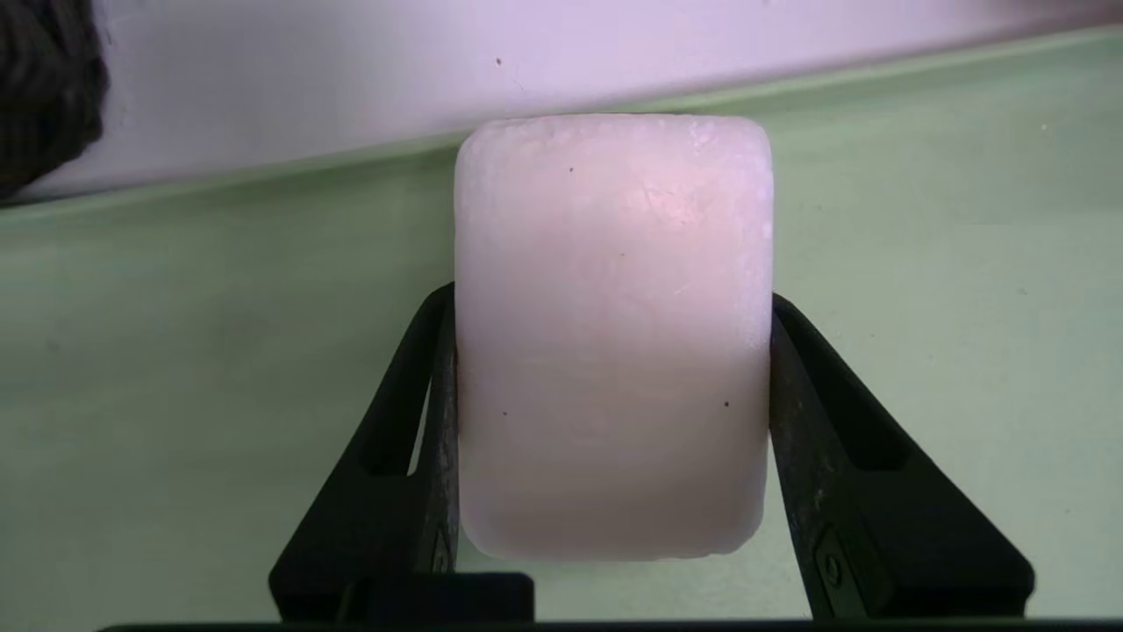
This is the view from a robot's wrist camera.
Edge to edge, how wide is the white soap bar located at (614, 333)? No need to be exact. My estimate is 6 cm.
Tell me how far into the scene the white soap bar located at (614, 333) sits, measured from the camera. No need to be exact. Close to 11 cm.
